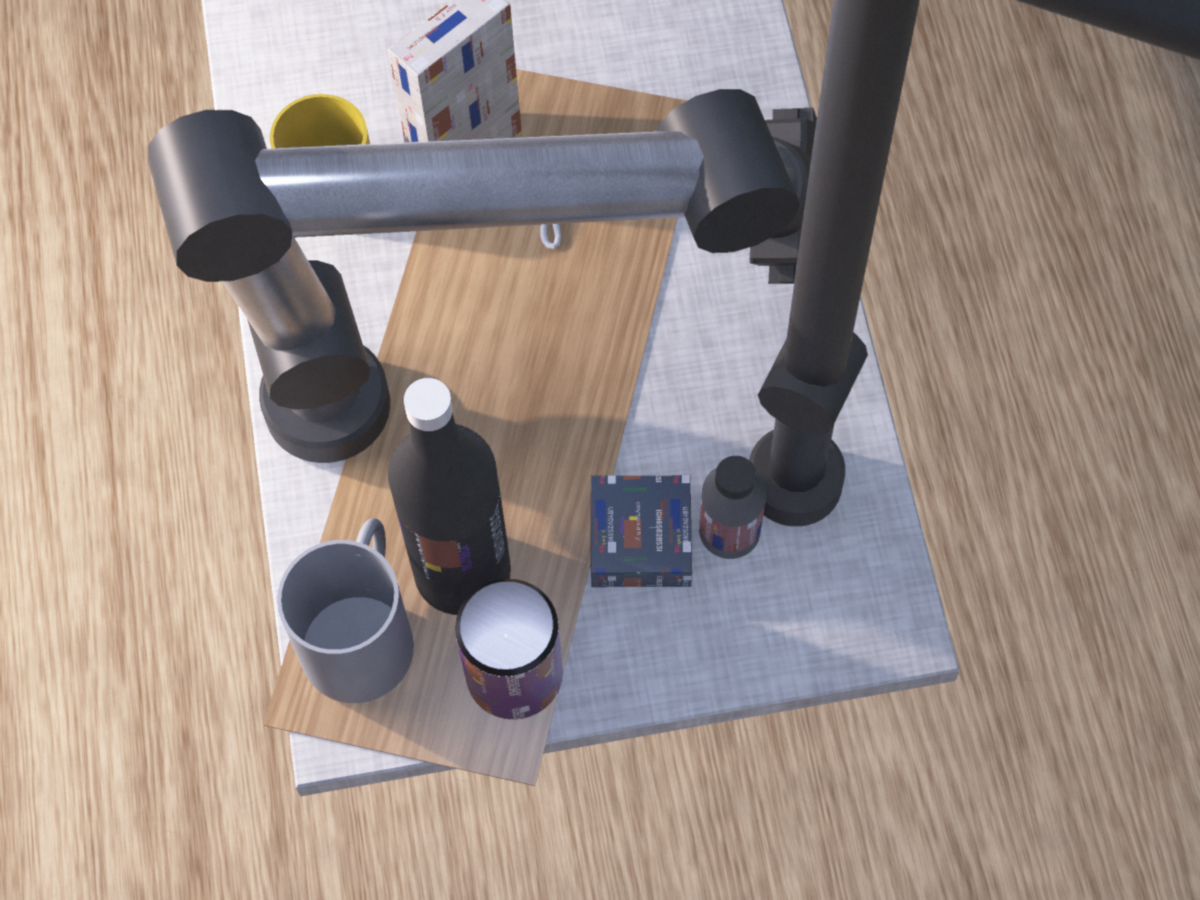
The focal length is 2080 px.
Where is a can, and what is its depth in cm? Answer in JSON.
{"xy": [510, 648], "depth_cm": 147.3}
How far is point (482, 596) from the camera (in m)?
1.490
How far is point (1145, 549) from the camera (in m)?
2.500
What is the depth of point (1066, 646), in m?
2.450
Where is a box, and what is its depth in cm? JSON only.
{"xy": [458, 74], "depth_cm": 163.3}
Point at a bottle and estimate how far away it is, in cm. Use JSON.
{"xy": [447, 501], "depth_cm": 142.0}
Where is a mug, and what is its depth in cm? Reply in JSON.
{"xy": [345, 615], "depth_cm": 159.9}
